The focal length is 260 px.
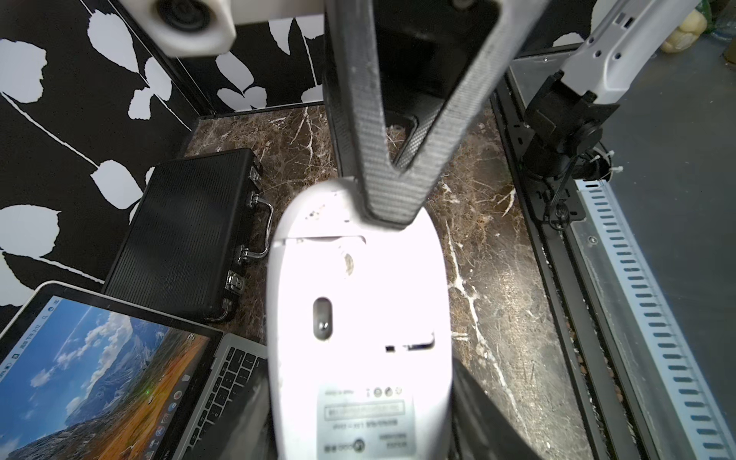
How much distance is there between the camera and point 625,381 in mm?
299

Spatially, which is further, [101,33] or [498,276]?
[101,33]

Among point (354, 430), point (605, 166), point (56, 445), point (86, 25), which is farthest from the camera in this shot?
point (86, 25)

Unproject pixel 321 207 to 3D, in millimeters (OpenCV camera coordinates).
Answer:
(-12, -4, 79)

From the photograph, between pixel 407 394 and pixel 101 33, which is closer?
pixel 407 394

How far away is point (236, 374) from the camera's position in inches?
14.51

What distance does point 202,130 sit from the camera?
657 millimetres

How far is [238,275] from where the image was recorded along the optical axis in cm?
41.4

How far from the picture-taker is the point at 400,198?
2.87 inches

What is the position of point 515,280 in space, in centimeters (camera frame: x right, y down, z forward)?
(22.1, 7.7, 36.9)

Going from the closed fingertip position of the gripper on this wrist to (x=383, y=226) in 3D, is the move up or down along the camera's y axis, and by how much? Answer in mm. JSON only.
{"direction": "up", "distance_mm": 50}

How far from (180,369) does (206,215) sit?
21.5 cm

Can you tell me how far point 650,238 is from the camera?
1.195 feet

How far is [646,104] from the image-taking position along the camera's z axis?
46.9 centimetres

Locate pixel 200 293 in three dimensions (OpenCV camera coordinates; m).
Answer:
(-0.230, 0.094, 0.369)

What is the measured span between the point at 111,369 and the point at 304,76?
63.8cm

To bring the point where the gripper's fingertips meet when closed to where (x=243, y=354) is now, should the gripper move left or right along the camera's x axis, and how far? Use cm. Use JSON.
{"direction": "left", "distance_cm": 17.4}

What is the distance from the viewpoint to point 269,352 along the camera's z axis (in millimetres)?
74

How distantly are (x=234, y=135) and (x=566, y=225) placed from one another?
691 millimetres

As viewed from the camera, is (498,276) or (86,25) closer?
(498,276)

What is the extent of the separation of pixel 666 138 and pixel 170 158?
996 mm

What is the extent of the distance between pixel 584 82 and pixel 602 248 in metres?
0.219

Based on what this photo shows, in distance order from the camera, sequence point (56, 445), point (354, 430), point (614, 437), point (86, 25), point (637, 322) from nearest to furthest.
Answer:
1. point (354, 430)
2. point (56, 445)
3. point (614, 437)
4. point (637, 322)
5. point (86, 25)

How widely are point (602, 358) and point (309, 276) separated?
413 mm

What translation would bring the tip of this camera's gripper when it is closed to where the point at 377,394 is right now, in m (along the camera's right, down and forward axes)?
(0.004, -0.005, -0.022)

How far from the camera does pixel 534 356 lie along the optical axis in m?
0.325

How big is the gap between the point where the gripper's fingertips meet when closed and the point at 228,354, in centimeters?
37.4
